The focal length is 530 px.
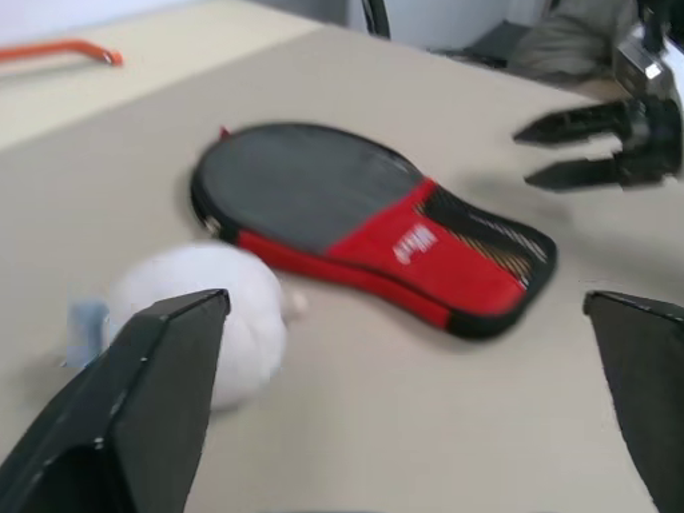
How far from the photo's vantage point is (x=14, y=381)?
0.832ft

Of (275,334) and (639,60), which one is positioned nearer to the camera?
(275,334)

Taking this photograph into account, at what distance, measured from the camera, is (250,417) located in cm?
24.7

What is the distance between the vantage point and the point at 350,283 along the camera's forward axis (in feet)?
1.064

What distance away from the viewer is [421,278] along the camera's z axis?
31.4 cm

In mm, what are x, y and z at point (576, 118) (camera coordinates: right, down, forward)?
(164, -97, 360)

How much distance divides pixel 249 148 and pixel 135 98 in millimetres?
156

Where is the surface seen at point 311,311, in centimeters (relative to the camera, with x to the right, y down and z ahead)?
(-1.7, 3.3, 30.9)

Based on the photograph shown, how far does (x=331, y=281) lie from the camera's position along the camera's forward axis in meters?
0.327

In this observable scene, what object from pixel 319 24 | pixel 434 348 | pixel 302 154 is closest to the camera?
pixel 434 348

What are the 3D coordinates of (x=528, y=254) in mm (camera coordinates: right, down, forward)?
(123, -1, 343)

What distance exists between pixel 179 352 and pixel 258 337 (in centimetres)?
15.0

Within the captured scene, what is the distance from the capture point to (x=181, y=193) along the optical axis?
387 millimetres

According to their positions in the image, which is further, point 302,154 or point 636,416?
point 302,154

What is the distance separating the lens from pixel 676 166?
0.336 meters

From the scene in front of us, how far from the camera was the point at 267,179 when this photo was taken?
0.397 m

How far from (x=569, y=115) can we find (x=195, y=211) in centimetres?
27.0

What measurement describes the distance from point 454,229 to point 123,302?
0.220m

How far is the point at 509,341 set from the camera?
0.309 meters

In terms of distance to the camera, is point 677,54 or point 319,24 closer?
point 677,54

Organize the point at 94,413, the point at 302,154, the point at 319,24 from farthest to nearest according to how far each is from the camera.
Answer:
the point at 319,24 > the point at 302,154 > the point at 94,413

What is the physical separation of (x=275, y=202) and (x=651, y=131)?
10.06 inches

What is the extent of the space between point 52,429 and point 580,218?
1.380 feet
